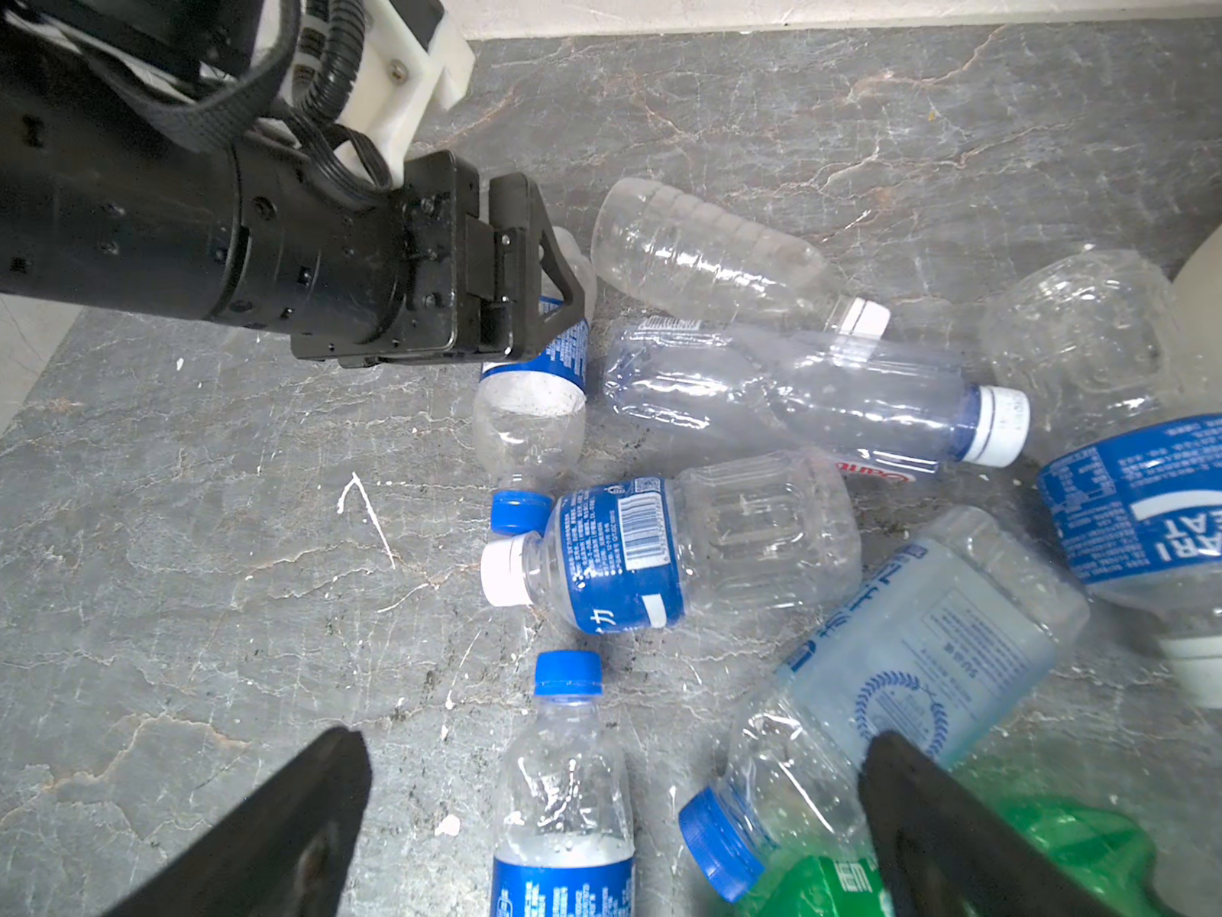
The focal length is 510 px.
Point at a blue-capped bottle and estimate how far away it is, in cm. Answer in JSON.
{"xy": [562, 813], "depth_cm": 19.4}
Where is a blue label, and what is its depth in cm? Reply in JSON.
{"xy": [1178, 494], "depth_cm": 17.4}
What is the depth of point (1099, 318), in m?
0.201
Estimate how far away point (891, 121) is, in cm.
32.4
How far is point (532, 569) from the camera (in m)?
0.234
